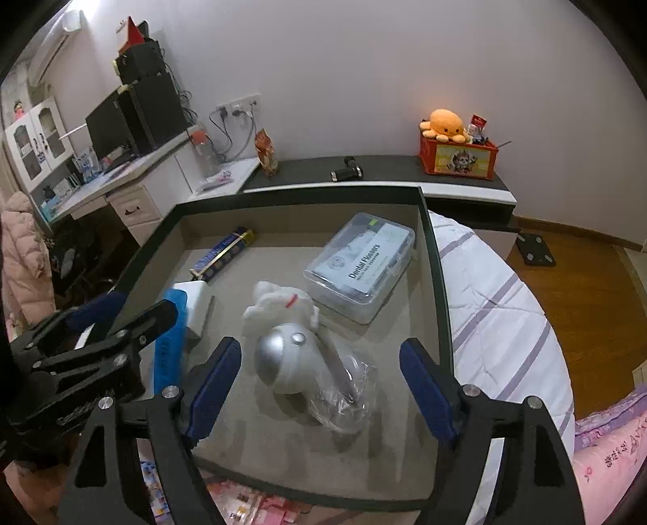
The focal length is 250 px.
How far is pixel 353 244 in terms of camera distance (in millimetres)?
198

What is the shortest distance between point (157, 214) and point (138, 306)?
0.896 meters

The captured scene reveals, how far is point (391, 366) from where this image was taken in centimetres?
16.0

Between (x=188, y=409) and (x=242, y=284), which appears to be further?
(x=242, y=284)

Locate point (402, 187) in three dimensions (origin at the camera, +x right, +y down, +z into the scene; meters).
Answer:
(0.076, -0.080, 0.207)

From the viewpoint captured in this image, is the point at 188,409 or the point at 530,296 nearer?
the point at 188,409

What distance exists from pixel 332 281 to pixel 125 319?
0.210 meters

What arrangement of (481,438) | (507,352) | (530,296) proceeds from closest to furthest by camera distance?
(481,438) → (507,352) → (530,296)

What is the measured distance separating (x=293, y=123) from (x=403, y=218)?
1.080 m

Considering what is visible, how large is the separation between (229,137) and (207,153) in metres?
0.145

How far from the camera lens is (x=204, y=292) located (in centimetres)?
20.9

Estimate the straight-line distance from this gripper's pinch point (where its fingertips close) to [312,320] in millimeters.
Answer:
31

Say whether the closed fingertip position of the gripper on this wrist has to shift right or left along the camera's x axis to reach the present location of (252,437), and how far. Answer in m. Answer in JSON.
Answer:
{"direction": "left", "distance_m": 0.046}

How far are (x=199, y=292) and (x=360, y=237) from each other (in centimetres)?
14.8

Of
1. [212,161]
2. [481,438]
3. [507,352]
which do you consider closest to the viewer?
[481,438]

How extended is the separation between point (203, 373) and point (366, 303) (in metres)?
0.117

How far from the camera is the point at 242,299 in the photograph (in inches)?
8.68

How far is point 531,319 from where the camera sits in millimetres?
155

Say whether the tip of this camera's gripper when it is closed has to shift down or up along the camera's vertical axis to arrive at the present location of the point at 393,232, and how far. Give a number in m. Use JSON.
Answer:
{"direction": "up", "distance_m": 0.073}

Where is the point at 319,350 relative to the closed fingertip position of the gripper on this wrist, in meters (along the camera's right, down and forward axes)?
(0.000, 0.007, 0.013)

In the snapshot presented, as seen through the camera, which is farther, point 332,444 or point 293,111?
point 293,111

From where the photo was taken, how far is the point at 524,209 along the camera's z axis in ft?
3.583

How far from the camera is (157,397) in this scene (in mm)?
64

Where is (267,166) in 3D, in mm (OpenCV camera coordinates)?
(-233, -509, 1054)

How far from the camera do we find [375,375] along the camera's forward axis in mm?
157

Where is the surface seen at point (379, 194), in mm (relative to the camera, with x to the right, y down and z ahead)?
(56, -75, 217)

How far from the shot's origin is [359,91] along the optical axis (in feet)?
2.853
